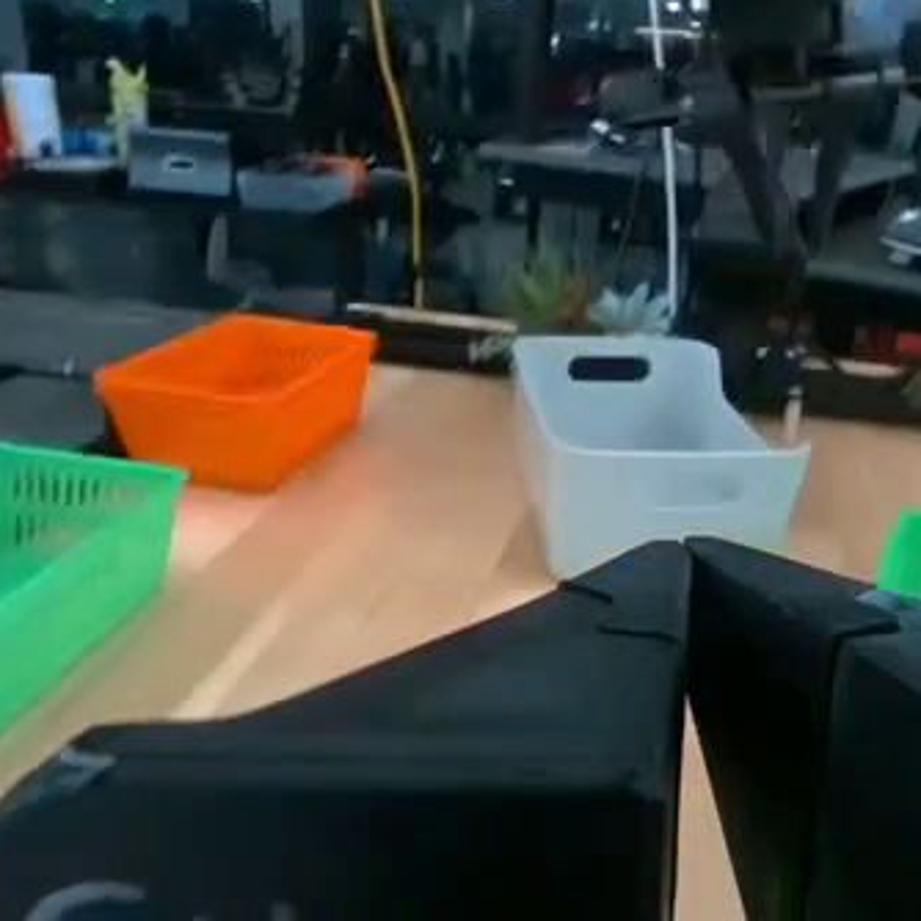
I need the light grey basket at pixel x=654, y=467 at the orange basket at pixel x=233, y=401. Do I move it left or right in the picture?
Left.
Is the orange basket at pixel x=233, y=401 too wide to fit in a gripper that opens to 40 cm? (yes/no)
No.
